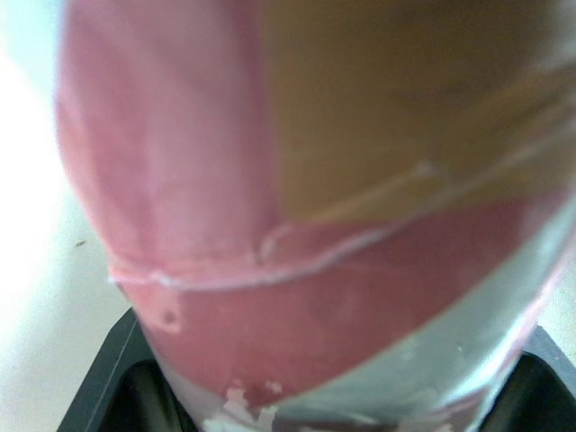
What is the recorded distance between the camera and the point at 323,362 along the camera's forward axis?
64 mm

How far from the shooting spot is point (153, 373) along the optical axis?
0.07 m

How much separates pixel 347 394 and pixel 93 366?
47 mm

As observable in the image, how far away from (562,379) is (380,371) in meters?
0.03

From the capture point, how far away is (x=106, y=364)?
0.213ft

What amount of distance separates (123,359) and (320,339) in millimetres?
37

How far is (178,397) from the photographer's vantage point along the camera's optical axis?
0.07 m

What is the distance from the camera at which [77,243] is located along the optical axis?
12.9 cm

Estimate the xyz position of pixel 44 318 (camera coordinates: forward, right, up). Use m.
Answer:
(0.124, -0.086, -0.036)

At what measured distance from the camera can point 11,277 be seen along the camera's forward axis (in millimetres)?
131

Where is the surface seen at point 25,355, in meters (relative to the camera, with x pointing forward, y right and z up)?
(0.121, -0.092, -0.049)

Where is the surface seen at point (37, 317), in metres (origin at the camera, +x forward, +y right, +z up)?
(0.124, -0.090, -0.036)

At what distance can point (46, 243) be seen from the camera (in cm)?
13.2

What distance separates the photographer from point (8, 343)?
0.407ft

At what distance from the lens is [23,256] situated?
0.433ft
